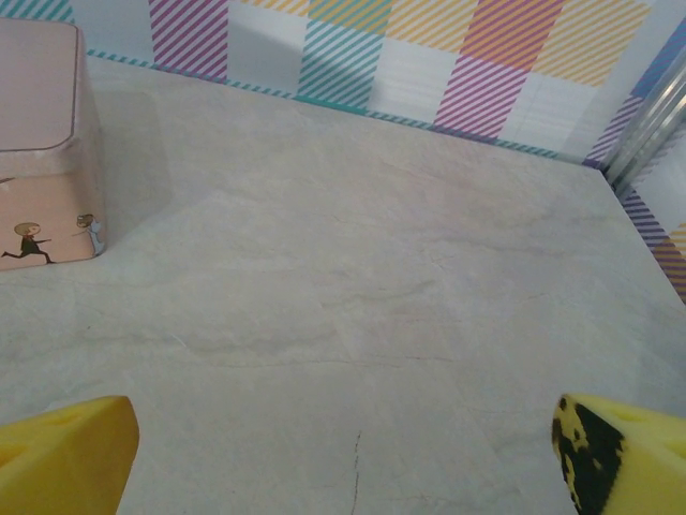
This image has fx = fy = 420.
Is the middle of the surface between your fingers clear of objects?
Yes, the surface there is empty.
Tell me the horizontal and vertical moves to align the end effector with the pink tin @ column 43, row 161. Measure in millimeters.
Just 159 millimeters to the left and 21 millimeters up.
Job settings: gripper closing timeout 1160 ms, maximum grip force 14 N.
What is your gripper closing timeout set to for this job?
1160 ms
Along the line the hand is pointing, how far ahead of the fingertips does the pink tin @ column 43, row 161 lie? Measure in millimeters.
About 153 millimeters.
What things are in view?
Pink box with cartoon figures, pale marbled surface, striped checked backdrop, shiny metallic post, two yellow gripper fingers
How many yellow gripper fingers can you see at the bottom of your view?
I can see two yellow gripper fingers.
